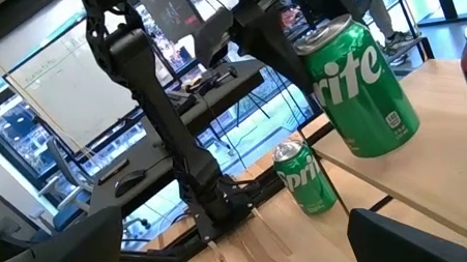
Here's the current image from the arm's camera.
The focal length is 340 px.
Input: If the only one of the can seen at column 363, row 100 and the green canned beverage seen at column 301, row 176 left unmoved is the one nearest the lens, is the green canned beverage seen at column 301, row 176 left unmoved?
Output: No.
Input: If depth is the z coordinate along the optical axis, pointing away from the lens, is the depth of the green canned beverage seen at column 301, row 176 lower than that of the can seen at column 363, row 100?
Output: No.
